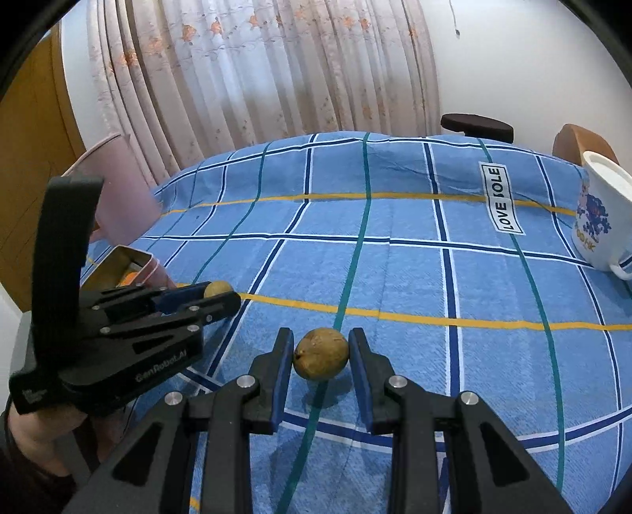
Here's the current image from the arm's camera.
Q: Along the camera's optical axis, how much farther is the spot at column 269, row 190 than the spot at column 143, row 280?
A: 13.7 cm.
Q: Camera-to-spot at column 256, row 195 range?
A: 32.7 cm.
Q: am i right that the spot at column 296, row 376 is further from camera than the spot at column 420, row 276
Reply YES or NO.
A: NO.
Q: Distance between the spot at column 143, row 280 and the spot at column 269, row 190 please
A: 20.6 cm.
Q: Distance, the spot at column 420, row 276 to the spot at column 296, row 376?
A: 11.4 cm.
Q: what is distance of the spot at column 315, row 250 to the camera
A: 21.9 cm.
Q: I want to know how far the spot at column 315, row 250 is from the spot at column 256, row 195.
A: 16.5 cm.
